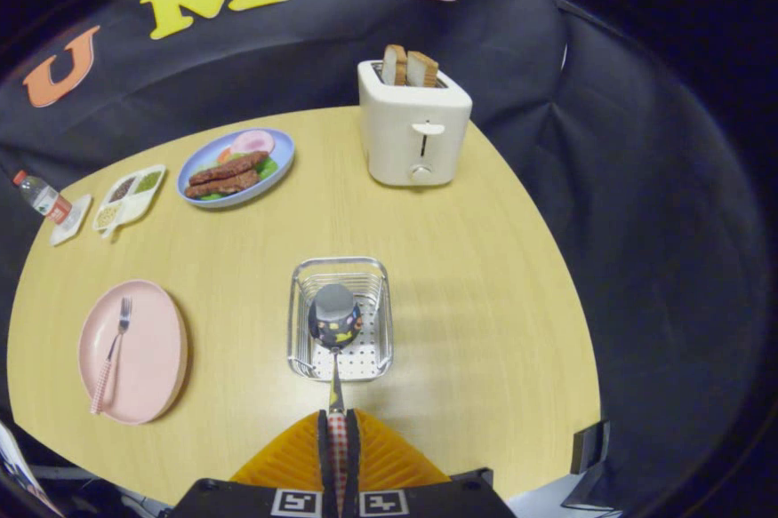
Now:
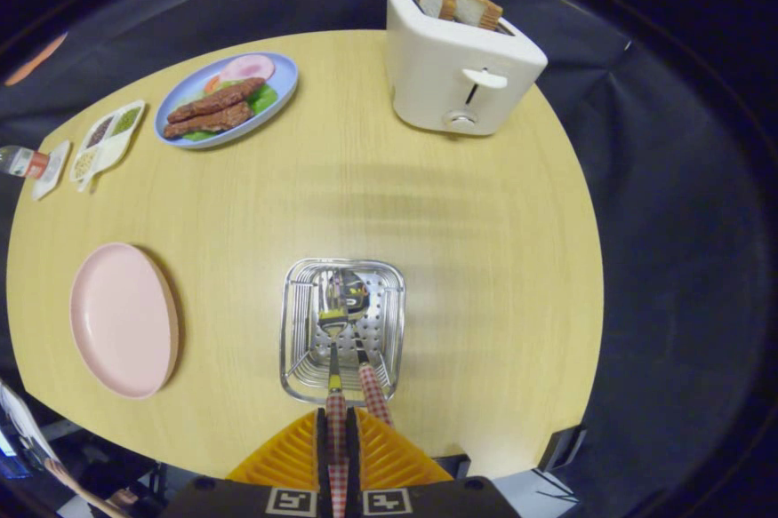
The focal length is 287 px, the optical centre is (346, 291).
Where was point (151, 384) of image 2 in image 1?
[151, 410]
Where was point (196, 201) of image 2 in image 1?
[211, 251]
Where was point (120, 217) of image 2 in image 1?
[139, 263]
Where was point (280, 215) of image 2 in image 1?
[283, 261]
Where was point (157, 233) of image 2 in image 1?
[174, 280]
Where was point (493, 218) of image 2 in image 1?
[461, 250]
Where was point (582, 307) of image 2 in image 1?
[563, 312]
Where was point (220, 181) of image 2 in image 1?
[233, 236]
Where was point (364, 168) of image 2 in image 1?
[350, 222]
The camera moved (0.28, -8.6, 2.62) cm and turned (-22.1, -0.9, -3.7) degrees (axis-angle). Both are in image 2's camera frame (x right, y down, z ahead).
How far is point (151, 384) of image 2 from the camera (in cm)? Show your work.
Match in image 1: (151, 410)
Lens distortion: too large to triangulate
Estimated depth ≈ 27.6 cm
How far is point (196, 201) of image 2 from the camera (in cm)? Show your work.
Match in image 1: (211, 251)
Lens distortion: too large to triangulate
Estimated depth ≈ 28.7 cm
